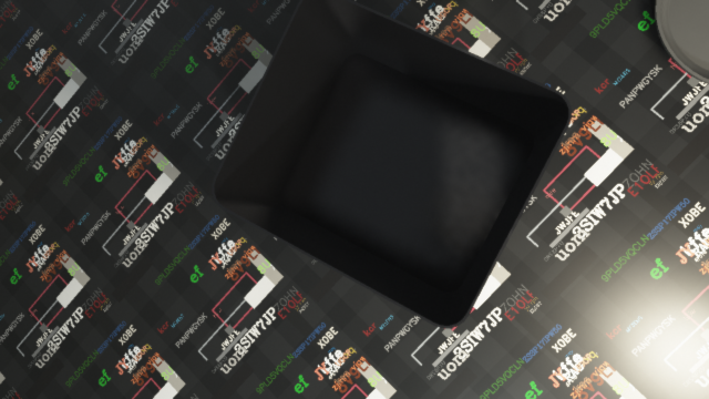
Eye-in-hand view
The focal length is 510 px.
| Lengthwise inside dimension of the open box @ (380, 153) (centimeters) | 21 |
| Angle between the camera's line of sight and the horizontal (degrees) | 79 |
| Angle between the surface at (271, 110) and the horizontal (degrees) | 90 |
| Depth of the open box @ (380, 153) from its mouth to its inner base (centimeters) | 15 |
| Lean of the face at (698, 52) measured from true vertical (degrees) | 90 |
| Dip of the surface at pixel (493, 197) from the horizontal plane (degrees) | 0 |
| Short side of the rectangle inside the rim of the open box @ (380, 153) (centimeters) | 18 |
